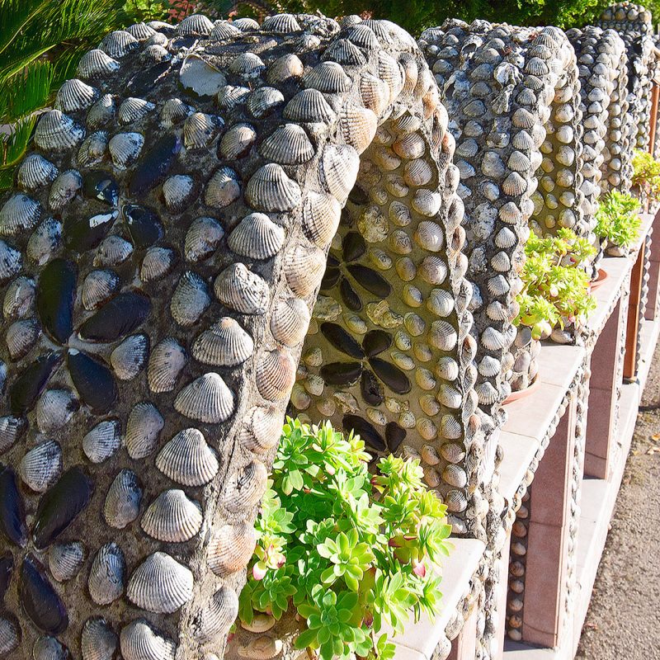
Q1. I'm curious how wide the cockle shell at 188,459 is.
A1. About 32 mm

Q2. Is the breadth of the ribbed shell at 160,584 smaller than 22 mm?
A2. No

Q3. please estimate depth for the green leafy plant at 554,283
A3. About 1274 mm

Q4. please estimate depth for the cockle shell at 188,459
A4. About 605 mm

